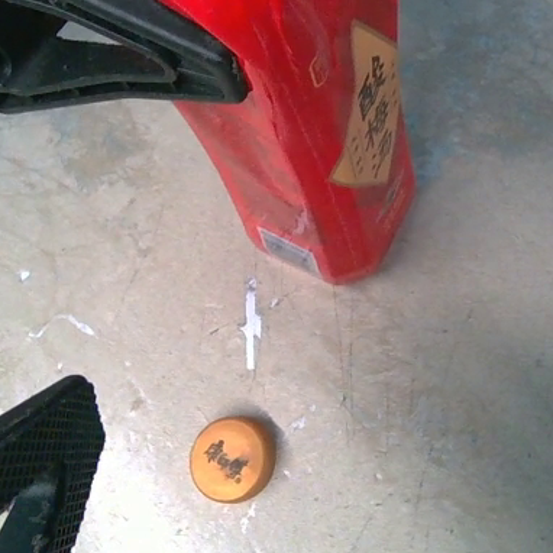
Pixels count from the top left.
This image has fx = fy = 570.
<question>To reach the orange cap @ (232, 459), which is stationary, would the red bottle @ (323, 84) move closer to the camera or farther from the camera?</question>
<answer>Farther.</answer>
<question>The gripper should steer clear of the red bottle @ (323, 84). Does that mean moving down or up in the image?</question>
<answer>Down.</answer>
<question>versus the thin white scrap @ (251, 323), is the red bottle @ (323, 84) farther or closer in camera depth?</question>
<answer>Closer.</answer>
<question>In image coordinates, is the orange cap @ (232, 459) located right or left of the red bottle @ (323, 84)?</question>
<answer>Left.</answer>
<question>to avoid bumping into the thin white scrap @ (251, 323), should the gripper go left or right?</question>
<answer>Right.</answer>
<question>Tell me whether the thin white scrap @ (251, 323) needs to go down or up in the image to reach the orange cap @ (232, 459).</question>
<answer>Down.</answer>
